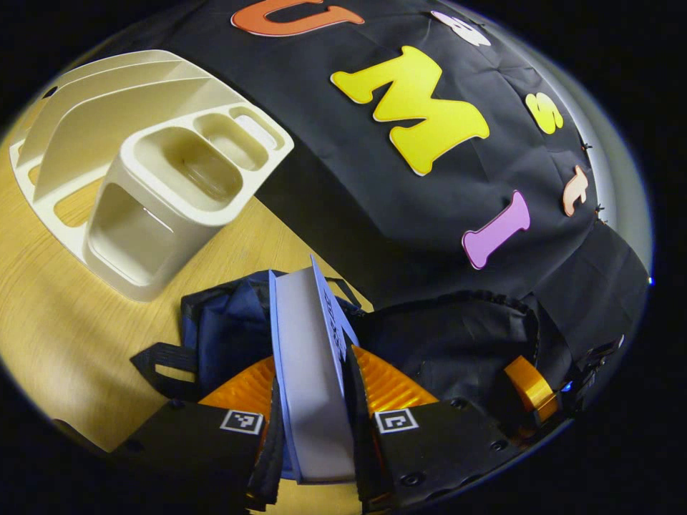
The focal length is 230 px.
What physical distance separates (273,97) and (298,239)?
39.5 centimetres

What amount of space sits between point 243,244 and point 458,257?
0.555 metres

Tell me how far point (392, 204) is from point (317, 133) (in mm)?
261

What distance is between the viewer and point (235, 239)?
1.147ft

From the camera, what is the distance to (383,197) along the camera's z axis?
0.522 meters

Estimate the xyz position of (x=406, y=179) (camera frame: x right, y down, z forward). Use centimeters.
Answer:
(15.4, -21.1, 49.7)

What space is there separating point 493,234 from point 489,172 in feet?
0.655

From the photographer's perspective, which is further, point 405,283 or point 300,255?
point 405,283

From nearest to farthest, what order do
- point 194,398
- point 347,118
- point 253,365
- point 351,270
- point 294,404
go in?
point 294,404
point 253,365
point 194,398
point 347,118
point 351,270

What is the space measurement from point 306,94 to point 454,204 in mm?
466

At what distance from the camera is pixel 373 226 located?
1.807 feet

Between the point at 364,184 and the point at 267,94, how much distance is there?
31.7 centimetres

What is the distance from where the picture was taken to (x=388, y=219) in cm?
54.9

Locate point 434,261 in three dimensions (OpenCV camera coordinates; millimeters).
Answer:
(262, 12, 617)

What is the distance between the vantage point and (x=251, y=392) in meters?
0.082

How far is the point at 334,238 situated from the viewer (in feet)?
1.884

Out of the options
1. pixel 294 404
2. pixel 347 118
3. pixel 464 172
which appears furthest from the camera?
pixel 464 172

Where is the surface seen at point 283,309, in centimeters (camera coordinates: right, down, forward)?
(-3.6, 3.6, 13.0)

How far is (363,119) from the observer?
39.5 centimetres

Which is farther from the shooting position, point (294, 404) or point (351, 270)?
point (351, 270)

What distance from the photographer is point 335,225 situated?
21.55 inches

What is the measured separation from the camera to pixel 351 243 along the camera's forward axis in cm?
58.4

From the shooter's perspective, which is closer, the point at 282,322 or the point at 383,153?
the point at 282,322
